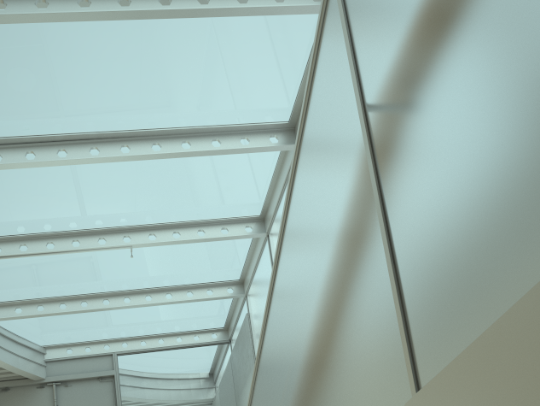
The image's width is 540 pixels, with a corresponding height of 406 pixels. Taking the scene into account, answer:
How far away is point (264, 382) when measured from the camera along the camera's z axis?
254cm

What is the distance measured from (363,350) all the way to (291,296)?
24.5 inches

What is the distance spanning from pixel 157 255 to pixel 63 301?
5.33ft

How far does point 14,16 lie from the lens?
19.6ft

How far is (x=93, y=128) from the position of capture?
751 centimetres

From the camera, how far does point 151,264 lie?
32.7 feet

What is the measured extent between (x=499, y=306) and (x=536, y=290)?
12cm

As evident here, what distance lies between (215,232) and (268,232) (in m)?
0.65

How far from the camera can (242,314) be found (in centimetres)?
1117

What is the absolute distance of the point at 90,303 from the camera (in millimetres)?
10340

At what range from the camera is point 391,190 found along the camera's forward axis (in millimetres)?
1467

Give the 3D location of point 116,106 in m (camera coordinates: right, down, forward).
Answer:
(-1.41, -0.83, 7.33)

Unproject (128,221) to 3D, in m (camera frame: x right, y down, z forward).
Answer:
(-1.67, 0.21, 8.98)

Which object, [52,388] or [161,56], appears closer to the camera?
[161,56]

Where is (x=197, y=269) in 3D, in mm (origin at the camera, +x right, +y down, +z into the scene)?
(-1003, 870, 10360)

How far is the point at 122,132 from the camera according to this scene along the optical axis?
7.62 m

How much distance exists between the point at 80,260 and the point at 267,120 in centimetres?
317

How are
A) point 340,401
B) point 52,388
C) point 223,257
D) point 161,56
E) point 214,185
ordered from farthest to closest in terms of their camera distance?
1. point 52,388
2. point 223,257
3. point 214,185
4. point 161,56
5. point 340,401

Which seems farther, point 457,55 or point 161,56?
point 161,56

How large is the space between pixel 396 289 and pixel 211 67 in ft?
19.6

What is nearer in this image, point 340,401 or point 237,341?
point 340,401

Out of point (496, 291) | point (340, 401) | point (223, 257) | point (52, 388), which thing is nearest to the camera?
point (496, 291)

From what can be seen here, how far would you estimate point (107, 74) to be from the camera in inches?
275
